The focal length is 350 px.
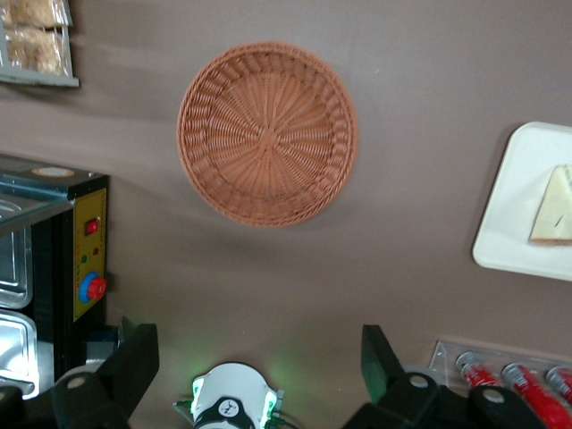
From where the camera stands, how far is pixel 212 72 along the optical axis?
1.767 feet

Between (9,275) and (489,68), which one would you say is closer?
(489,68)

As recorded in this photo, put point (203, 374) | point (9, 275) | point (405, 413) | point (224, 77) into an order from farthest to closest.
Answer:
1. point (203, 374)
2. point (9, 275)
3. point (224, 77)
4. point (405, 413)

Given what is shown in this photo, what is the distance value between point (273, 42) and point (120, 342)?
65.1 cm

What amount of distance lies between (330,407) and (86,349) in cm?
53.3

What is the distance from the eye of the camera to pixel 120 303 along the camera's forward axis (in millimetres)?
727

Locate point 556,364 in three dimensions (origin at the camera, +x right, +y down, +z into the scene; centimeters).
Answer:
(55.0, 29.8, 70.9)

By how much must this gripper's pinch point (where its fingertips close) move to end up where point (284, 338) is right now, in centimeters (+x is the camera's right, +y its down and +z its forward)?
(0.4, 19.8, 56.6)

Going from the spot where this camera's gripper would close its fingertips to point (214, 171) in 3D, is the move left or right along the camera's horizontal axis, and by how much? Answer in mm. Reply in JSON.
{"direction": "left", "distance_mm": 120}

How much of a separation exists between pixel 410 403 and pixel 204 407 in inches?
27.34

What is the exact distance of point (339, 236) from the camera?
656 mm

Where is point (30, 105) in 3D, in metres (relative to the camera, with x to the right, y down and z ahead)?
(-0.461, -0.204, 0.617)

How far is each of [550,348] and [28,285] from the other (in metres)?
1.00

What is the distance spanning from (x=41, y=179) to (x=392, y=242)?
0.61 meters

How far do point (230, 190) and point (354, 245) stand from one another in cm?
25.4

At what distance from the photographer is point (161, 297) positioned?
2.353 feet

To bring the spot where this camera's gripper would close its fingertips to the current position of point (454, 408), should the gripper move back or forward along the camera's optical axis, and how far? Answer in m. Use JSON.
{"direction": "back", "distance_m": 0.065}

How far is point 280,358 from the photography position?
2.443 feet

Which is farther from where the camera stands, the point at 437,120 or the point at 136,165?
the point at 136,165

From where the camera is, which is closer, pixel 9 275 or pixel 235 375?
pixel 9 275

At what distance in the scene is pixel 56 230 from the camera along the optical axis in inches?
22.08

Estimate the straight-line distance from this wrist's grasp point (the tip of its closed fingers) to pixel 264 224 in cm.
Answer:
43.8

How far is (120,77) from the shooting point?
59.5cm

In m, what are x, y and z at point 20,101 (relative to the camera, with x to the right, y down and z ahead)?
(-0.479, -0.210, 0.616)

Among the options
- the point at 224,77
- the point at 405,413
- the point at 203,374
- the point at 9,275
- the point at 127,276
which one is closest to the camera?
the point at 405,413

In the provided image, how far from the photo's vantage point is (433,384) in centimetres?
10.2

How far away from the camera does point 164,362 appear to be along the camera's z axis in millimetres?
766
